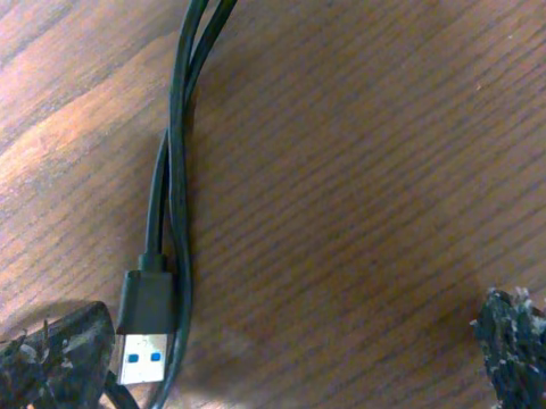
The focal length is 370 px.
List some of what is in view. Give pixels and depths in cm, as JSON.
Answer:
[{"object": "black usb plug", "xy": [146, 318], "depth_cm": 10.8}]

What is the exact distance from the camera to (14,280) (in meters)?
0.13

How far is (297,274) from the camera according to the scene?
0.11 meters

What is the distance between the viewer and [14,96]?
5.19 inches

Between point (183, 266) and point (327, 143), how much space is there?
5.6 centimetres

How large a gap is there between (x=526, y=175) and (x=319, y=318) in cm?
6.8

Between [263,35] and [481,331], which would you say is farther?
[263,35]

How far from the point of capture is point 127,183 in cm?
12.0

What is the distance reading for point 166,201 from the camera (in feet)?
0.38

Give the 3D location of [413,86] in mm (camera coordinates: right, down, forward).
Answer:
(40, -33, 102)

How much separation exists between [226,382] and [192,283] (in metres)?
0.03

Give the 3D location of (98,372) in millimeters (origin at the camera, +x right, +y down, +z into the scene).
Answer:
(-43, 41, 92)

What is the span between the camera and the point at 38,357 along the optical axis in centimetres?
7.3

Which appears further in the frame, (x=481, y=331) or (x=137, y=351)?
(x=137, y=351)

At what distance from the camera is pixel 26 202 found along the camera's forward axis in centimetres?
12.8

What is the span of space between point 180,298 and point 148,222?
0.082ft

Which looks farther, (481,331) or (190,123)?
(190,123)

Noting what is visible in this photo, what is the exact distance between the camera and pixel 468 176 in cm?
9.8
